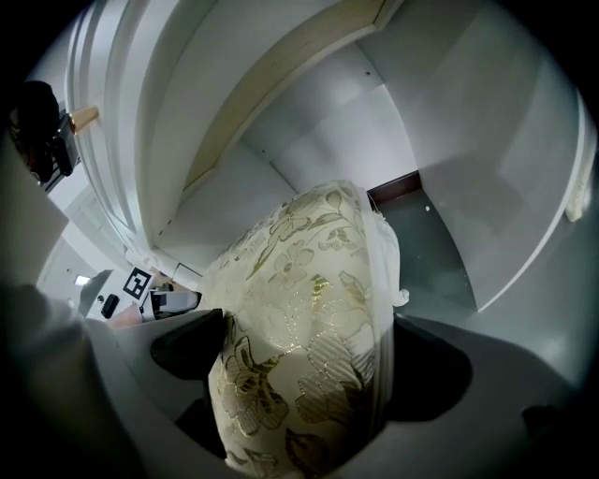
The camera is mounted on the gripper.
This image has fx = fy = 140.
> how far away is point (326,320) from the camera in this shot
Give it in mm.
66mm
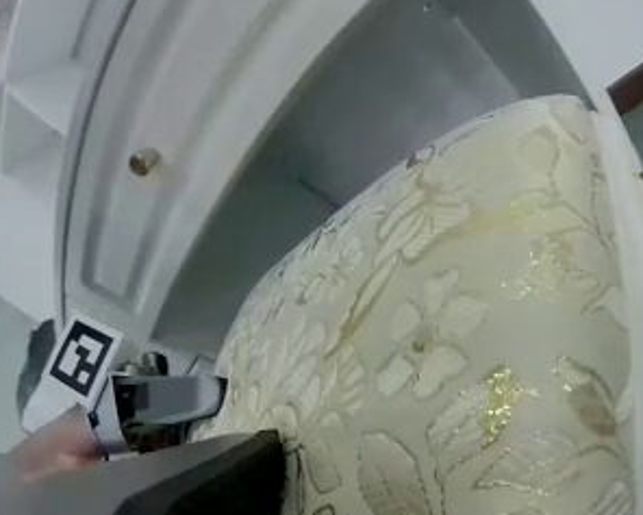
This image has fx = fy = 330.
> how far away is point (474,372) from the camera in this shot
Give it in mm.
60mm
